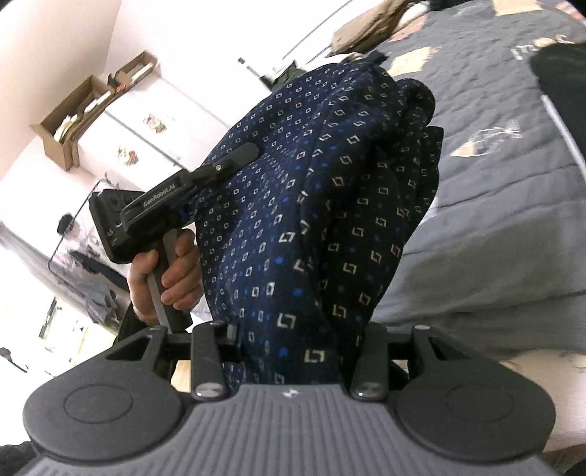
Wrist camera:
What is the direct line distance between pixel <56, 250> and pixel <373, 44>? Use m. 2.78 m
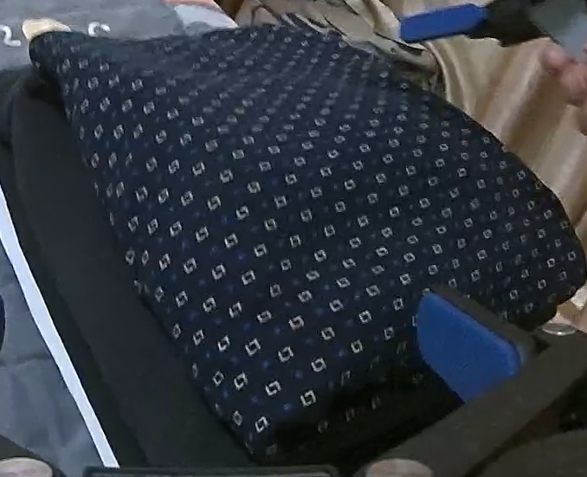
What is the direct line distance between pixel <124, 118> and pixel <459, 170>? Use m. 0.17 m
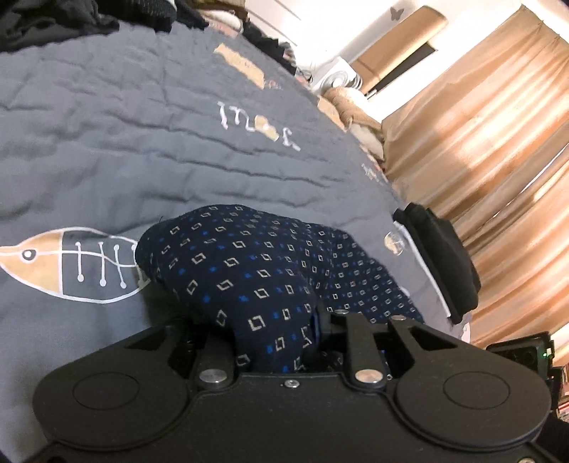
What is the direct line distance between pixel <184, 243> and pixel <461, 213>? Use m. 1.67 m
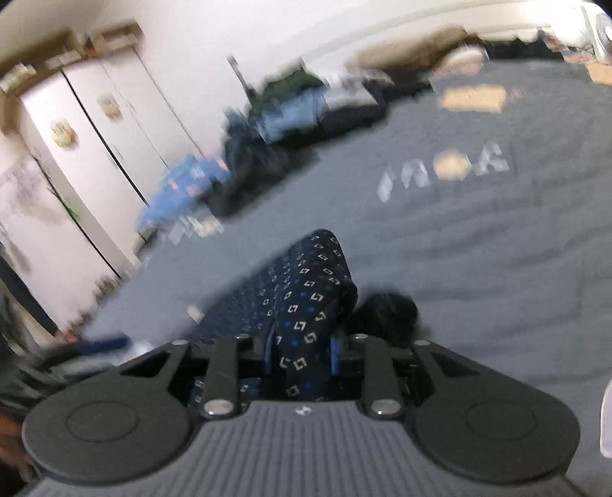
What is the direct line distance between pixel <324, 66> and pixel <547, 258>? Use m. 1.70 m
